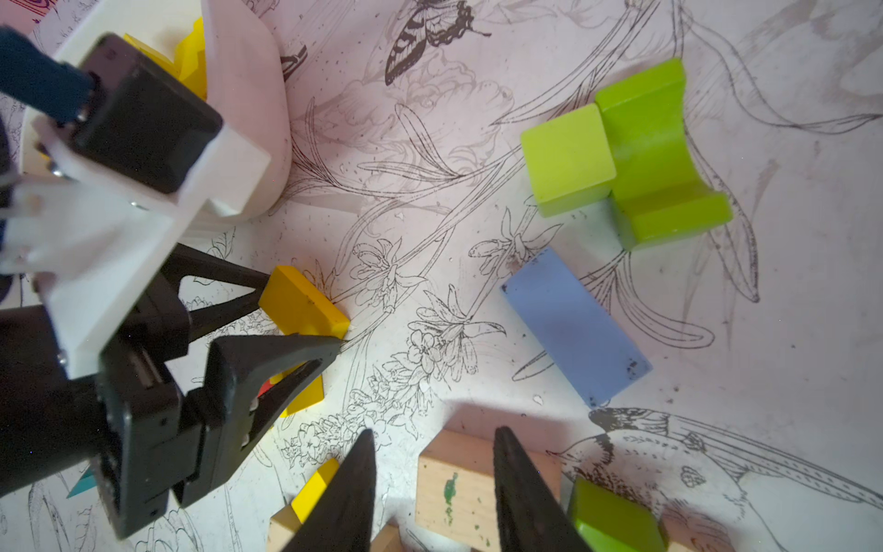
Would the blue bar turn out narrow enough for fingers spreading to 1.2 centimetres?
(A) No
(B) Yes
(A)
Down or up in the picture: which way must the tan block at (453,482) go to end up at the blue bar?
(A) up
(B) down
(A)
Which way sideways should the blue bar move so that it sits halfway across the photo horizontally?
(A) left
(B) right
(A)
